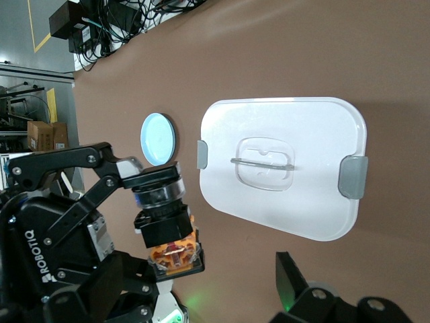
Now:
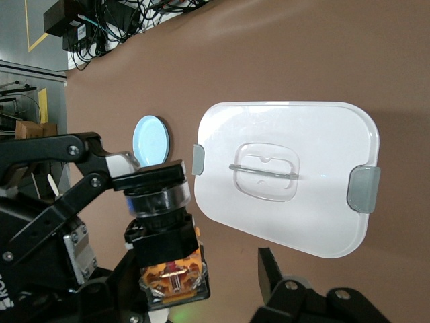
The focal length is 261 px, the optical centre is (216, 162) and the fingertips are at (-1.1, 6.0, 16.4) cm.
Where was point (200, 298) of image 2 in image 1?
[196, 271]
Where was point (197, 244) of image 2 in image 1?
[192, 228]
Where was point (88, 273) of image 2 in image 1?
[107, 254]
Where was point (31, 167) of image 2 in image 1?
[58, 172]
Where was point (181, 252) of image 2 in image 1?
[179, 235]
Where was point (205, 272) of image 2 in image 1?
[199, 250]
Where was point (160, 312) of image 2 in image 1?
[166, 283]
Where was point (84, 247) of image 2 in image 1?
[103, 234]
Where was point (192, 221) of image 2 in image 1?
[187, 210]
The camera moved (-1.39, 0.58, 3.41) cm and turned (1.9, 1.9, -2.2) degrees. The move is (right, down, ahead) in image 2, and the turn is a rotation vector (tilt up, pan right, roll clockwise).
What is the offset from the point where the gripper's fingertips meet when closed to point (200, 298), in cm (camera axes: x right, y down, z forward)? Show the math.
Same point in image 1: (196, 271)
Lens distortion: small
Without the rotation = (196, 271) rotated by (-1.9, -1.9, 2.2) degrees = (182, 281)
Disparity in x = 182 - 200 = -18 px
Pixels from centre = 182 - 216 = -34 px
Depth = (focal length · move right - pixels from centre · move ahead) / disparity = (261 · (-1.39) - (-34) · 3.41) / (-18) = (-362.79 - (-115.94)) / (-18) = -246.85 / (-18) = 13.7 cm
Right of the camera = (x - centre x) · depth / focal length = (200 - 216) · 13.7 / 261 = -0.8 cm
Down from the camera = (y - centre y) · depth / focal length = (298 - 162) · 13.7 / 261 = 7.1 cm
Offset = (right, down, depth) - fingertips = (-0.8, 7.1, 13.7) - (-1.1, 6.0, 16.4) = (0.3, 1.1, -2.7) cm
Would closing now pinch that exact spot? maybe
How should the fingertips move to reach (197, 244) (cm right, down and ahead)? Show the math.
Same point in image 1: (192, 228)
Lens distortion: small
Without the rotation = (192, 228) rotated by (-1.9, -1.9, 2.2) degrees = (180, 236)
Disparity in x = 180 - 197 = -17 px
Pixels from centre = 180 - 216 = -36 px
Depth = (focal length · move right - pixels from centre · move ahead) / disparity = (261 · (-1.39) - (-36) · 3.41) / (-17) = (-362.79 - (-122.76)) / (-17) = -240.03 / (-17) = 14.1 cm
Right of the camera = (x - centre x) · depth / focal length = (197 - 216) · 14.1 / 261 = -1.0 cm
Down from the camera = (y - centre y) · depth / focal length = (244 - 162) · 14.1 / 261 = 4.4 cm
Offset = (right, down, depth) - fingertips = (-1.0, 4.4, 14.1) - (-1.1, 6.0, 16.4) = (0.1, -1.6, -2.3) cm
Would closing now pinch that exact spot? maybe
